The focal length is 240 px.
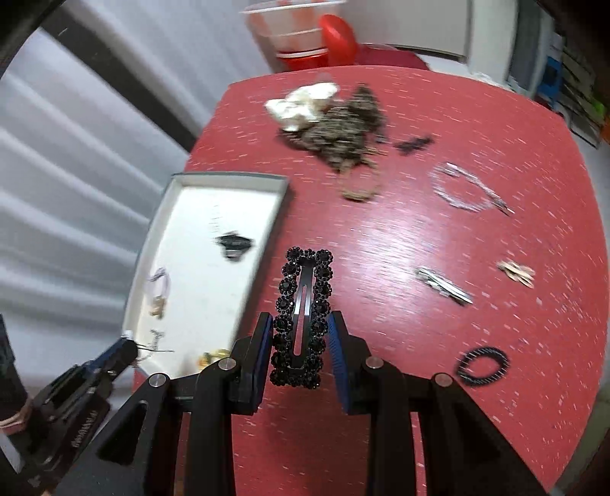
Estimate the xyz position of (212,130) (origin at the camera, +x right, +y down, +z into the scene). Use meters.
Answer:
(-0.160, -0.243, 0.370)

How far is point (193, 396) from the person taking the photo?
0.205 ft

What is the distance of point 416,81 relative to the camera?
268 mm

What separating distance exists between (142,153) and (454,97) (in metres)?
0.621

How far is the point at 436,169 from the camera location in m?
0.226

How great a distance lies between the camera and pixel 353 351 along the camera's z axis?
0.084m

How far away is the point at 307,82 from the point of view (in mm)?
335

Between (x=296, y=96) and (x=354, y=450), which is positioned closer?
(x=354, y=450)

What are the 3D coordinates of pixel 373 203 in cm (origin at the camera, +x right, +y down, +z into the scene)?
(8.2, -6.1, 24.1)

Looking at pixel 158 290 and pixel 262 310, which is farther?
pixel 158 290

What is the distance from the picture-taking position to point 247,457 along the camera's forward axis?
20.7 cm

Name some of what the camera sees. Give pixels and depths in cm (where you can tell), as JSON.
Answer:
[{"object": "black coil hair tie", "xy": [482, 366]}, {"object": "tray", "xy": [282, 191], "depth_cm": 24.4}, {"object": "red table", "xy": [419, 237], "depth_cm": 21.7}, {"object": "white scrunchie", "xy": [301, 101], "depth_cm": 25.5}, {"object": "silver bracelet", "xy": [465, 191]}, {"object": "silver clip", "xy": [444, 286], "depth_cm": 19.2}]

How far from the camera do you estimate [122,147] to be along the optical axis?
1.147ft

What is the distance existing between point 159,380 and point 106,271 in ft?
1.591

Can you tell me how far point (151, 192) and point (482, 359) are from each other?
25.37 inches

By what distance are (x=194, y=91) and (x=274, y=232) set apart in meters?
0.561

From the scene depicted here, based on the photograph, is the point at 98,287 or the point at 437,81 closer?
the point at 437,81

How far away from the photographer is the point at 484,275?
184 millimetres
